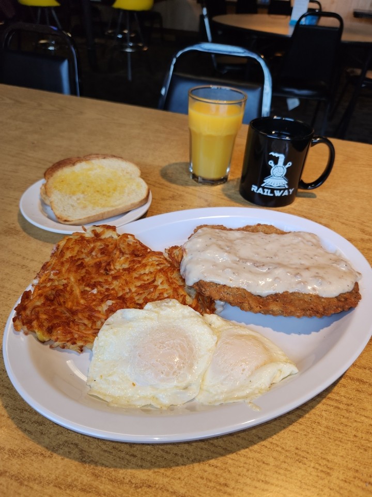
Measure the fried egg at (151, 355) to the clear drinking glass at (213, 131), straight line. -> 323 mm
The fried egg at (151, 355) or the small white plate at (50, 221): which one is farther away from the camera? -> The small white plate
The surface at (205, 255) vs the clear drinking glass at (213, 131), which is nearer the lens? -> The surface at (205, 255)
